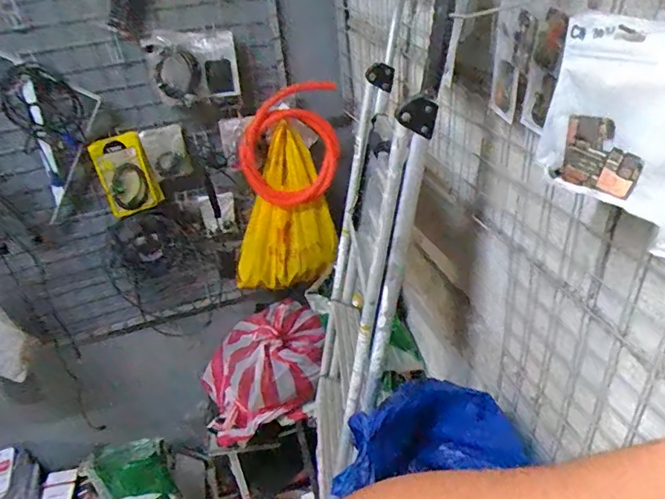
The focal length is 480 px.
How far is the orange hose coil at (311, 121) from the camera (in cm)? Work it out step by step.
Edge pixels: (289, 84), (288, 208)
True span ≈ 34.1 cm
Span in pixels = √((289 - 288)² + (208 - 84)²) = 124 px
Distance from the camera = focal length · true span / span in pixels = 480 · 34.1 / 124 = 132.0 cm
